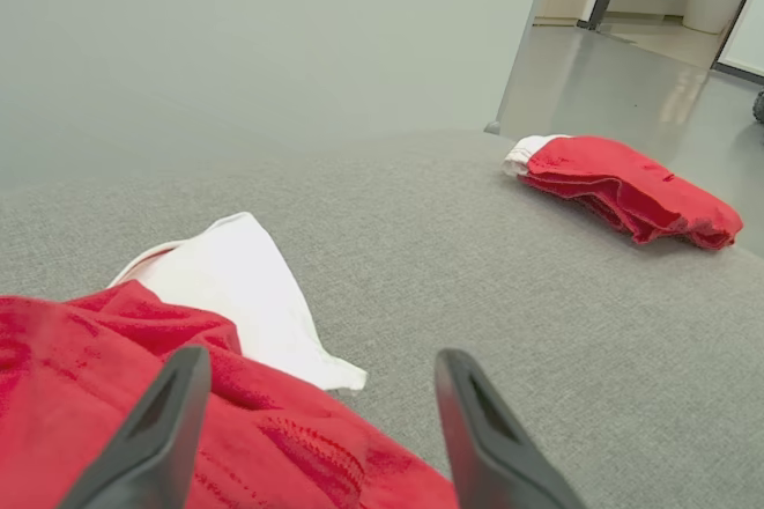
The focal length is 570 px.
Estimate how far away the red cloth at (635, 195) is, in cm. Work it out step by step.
Actual span: about 16.7 cm
Edges: (544, 146), (726, 245)
Span in pixels = sqrt((726 - 544)^2 + (245 - 146)^2) = 207 px
Distance from the camera = focal length * actual span / span in pixels = 570 * 16.7 / 207 = 46.0 cm
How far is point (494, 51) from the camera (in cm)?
101.8
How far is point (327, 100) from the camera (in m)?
0.869
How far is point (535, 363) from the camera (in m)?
0.300
